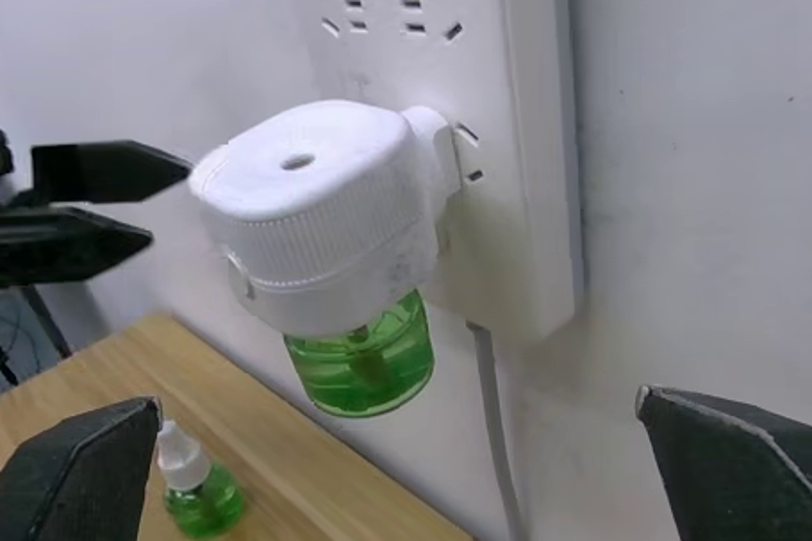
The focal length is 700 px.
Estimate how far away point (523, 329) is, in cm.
23.0
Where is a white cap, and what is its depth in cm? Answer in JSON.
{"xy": [182, 459], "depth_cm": 39.9}
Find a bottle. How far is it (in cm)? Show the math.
Pixel: (202, 495)
Endpoints: (164, 496), (215, 463)
Apparent span = sqrt((215 - 164)**2 + (496 - 463)**2) = 61 px
True span ~ 3.6 cm
Depth = focal length * true span / apparent span = 700 * 3.6 / 61 = 41.3 cm
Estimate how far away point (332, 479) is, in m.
0.428
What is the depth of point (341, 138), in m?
0.174
